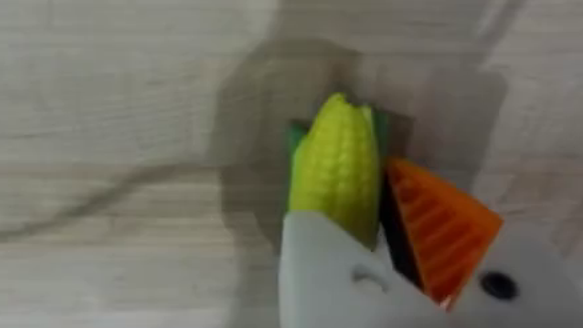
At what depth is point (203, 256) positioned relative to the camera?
7.97 inches

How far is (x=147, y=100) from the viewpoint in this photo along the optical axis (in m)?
0.166

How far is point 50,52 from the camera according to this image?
0.153 meters

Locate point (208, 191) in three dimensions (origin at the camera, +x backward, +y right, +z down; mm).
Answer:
(-188, -32, 11)

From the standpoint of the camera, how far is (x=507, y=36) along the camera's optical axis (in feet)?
0.581

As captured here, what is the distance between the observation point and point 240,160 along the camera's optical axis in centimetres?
18.4

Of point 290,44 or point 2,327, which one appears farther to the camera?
point 2,327

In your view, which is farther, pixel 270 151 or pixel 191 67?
pixel 270 151

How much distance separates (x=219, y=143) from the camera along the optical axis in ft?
0.585

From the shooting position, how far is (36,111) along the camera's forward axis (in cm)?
16.1

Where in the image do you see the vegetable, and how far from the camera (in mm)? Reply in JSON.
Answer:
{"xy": [336, 170], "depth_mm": 173}

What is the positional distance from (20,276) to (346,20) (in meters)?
0.163

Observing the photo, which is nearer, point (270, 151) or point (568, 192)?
point (270, 151)

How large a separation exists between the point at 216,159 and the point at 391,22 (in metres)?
0.078

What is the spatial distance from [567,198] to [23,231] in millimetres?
227

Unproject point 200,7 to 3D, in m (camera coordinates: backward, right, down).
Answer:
(-0.155, -0.029, -0.050)

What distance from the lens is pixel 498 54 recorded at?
180 mm
